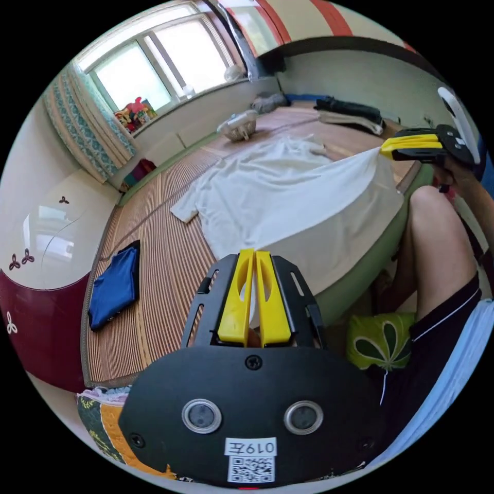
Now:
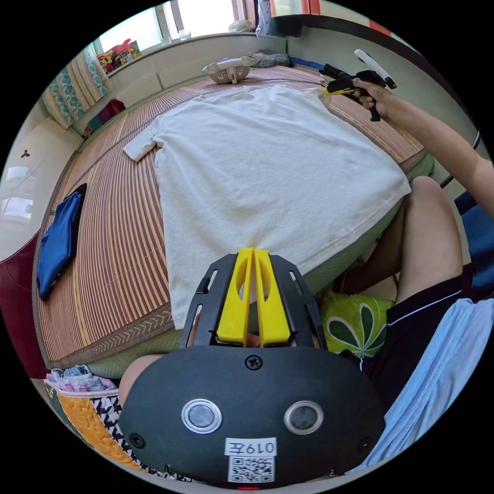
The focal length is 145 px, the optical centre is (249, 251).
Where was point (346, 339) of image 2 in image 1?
[372, 355]
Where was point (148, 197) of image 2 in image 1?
[203, 254]
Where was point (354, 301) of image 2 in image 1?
[377, 320]
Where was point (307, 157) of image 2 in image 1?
[317, 210]
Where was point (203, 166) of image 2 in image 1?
[242, 231]
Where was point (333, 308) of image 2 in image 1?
[357, 329]
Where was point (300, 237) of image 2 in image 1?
[317, 276]
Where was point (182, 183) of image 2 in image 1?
[229, 245]
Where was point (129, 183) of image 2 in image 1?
[185, 242]
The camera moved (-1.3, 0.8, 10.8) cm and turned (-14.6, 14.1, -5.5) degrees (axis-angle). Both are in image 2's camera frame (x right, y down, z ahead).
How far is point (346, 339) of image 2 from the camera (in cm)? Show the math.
Same point in image 1: (372, 355)
Lens distortion: too large to triangulate
Depth ≈ 28.7 cm
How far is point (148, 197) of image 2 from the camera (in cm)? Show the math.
Same point in image 1: (203, 254)
Lens distortion: too large to triangulate
Depth ≈ 25.1 cm
